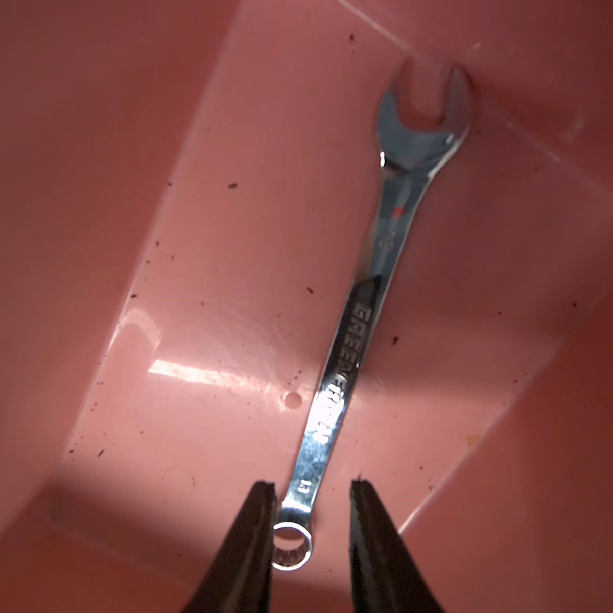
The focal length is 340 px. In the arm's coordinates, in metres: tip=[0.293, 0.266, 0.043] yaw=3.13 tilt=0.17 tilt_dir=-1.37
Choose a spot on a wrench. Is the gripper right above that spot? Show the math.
Wrench: at (416, 154)
Spot straight below the gripper: (307, 417)
Gap right in the picture: about 0.032 m
Gap up in the picture: about 0.086 m
Picture right, in the arm's axes = (cos(yaw), sin(yaw)) = (cos(3.13), sin(3.13)) = (-1.000, 0.012)
Picture up, in the arm's axes = (-sin(yaw), cos(yaw)) = (-0.012, -1.000)
Move = gap right * picture right + gap up * picture up = 0.032 * (-1.000, 0.012) + 0.086 * (-0.012, -1.000) = (-0.033, -0.086) m
New position = tip + move = (0.293, 0.266) + (-0.033, -0.086) = (0.260, 0.180) m
Length of the move = sqrt((-0.033)^2 + (-0.086)^2) = 0.092 m
Lined up (within 0.02 m)? 0.092 >= 0.02, so no
